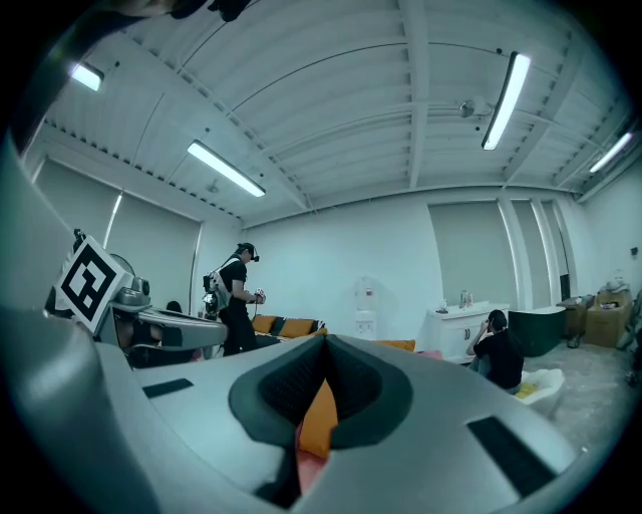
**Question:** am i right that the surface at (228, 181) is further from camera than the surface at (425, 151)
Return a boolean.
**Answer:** True

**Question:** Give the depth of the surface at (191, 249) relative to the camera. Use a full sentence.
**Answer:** The camera depth at the surface at (191, 249) is 277cm.

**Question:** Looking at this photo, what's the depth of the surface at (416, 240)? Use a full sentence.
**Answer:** Along the camera's viewing axis, the surface at (416, 240) is 235cm out.

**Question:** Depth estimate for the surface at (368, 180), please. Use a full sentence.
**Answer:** Looking through the camera, the surface at (368, 180) is about 253cm away.

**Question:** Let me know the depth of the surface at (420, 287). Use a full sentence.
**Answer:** The surface at (420, 287) appears at a camera distance of 216cm.

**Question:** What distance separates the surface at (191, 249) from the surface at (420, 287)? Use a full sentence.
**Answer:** The Euclidean distance from the surface at (191, 249) to the surface at (420, 287) measures 456cm.

